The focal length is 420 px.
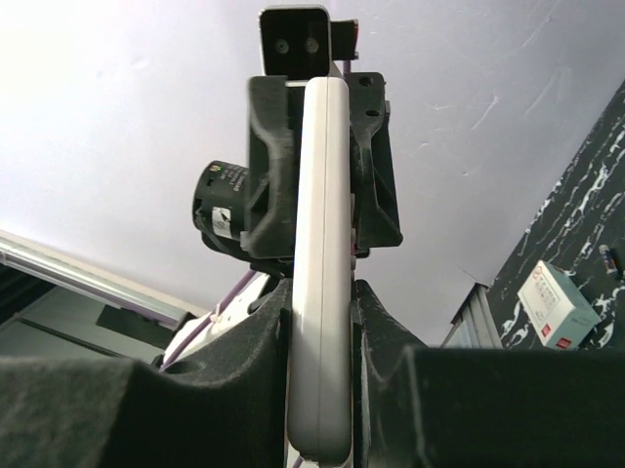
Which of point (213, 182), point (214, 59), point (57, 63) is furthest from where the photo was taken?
point (57, 63)

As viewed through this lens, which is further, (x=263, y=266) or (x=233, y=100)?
(x=233, y=100)

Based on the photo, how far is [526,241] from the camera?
2.089 ft

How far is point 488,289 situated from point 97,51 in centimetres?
74.2

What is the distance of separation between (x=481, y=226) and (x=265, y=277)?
17.61 inches

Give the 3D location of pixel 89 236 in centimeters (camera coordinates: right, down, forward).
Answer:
(-42.4, 0.5, 84.0)

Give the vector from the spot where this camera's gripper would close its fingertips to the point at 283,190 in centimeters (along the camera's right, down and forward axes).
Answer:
(-1.5, -3.6, 1.9)

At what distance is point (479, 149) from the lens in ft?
2.086

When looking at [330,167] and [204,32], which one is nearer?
[330,167]

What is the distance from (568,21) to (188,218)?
0.669m

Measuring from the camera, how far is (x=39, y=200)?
32.58 inches

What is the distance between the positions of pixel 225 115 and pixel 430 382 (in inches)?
27.76

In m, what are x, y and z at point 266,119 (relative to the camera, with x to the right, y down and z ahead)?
(-0.022, -0.055, 0.207)

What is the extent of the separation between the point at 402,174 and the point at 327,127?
0.556m

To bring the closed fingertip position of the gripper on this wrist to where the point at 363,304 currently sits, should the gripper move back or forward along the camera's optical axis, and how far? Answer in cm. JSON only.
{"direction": "back", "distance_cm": 3.6}

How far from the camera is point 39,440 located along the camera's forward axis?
0.102 feet

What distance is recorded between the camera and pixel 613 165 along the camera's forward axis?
491mm

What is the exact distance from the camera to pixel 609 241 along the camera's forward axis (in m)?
0.445

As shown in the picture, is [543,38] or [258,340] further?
[543,38]

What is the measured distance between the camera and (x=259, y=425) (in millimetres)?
83

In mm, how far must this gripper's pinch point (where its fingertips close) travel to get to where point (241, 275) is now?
679

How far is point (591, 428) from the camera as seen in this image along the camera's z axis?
2.8cm

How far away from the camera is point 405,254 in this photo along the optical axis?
734 mm

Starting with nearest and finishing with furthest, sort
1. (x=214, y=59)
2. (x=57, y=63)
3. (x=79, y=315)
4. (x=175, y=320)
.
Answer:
(x=214, y=59), (x=57, y=63), (x=175, y=320), (x=79, y=315)

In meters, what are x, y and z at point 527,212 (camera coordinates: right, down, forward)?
(0.346, -0.035, 0.653)

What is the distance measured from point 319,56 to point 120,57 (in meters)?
0.550

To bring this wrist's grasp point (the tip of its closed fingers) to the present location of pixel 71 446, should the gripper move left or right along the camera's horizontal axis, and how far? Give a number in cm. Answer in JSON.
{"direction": "left", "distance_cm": 2.2}
